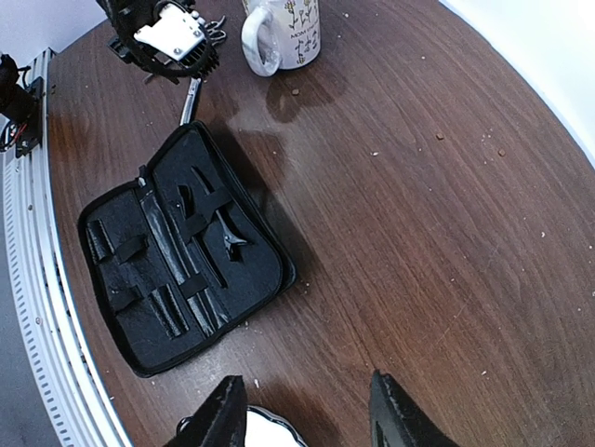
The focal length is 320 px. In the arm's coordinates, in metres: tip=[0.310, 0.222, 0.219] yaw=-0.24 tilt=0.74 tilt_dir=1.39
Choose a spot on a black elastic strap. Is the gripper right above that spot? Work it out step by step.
Black elastic strap: pixel (135, 244)
Going straight down, the gripper lands at: (318, 347)
Offset right in the picture ≈ -0.198 m
Offset up in the picture ≈ 0.102 m
Picture right, in the arm's axes = (cos(yaw), sin(yaw)) = (cos(-0.24), sin(-0.24)) = (0.971, -0.238)
Picture up, in the arm's axes = (-sin(yaw), cos(yaw)) = (0.238, 0.971)
Move = offset right * picture right + offset up * picture up = -0.198 * (0.971, -0.238) + 0.102 * (0.238, 0.971) = (-0.168, 0.146) m
Target = tip + move = (0.310, 0.222) + (-0.168, 0.146) = (0.142, 0.368) m
Distance to move = sqrt((-0.168)^2 + 0.146^2) = 0.223 m
Lined up (within 0.02 m)? 0.223 >= 0.02, so no
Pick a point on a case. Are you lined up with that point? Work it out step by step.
Case: pixel (184, 256)
Going straight down, the gripper lands at: (318, 347)
Offset right in the picture ≈ -0.138 m
Offset up in the picture ≈ 0.090 m
Picture right, in the arm's axes = (cos(yaw), sin(yaw)) = (cos(-0.24), sin(-0.24)) = (0.971, -0.238)
Picture up, in the arm's axes = (-sin(yaw), cos(yaw)) = (0.238, 0.971)
Move = offset right * picture right + offset up * picture up = -0.138 * (0.971, -0.238) + 0.090 * (0.238, 0.971) = (-0.113, 0.120) m
Target = tip + move = (0.310, 0.222) + (-0.113, 0.120) = (0.197, 0.342) m
Distance to move = sqrt((-0.113)^2 + 0.120^2) = 0.165 m
Lined up (within 0.02 m)? 0.165 >= 0.02, so no
